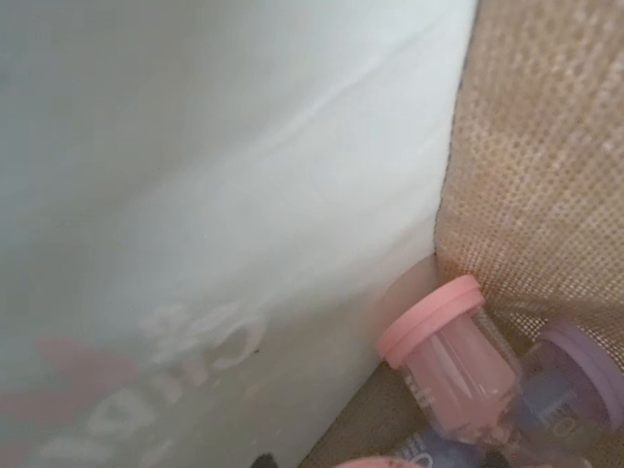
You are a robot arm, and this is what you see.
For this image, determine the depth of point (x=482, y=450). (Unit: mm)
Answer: 163 millimeters from the camera.
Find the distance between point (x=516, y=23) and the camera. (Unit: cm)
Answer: Point (x=516, y=23) sits about 6.5 centimeters away.
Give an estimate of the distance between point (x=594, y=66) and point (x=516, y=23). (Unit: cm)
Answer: The distance is about 1.3 centimeters.
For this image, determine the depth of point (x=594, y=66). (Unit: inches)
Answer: It's 2.4 inches away.
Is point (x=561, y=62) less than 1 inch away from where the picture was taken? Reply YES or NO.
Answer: NO
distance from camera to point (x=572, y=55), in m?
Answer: 0.063 meters or so.
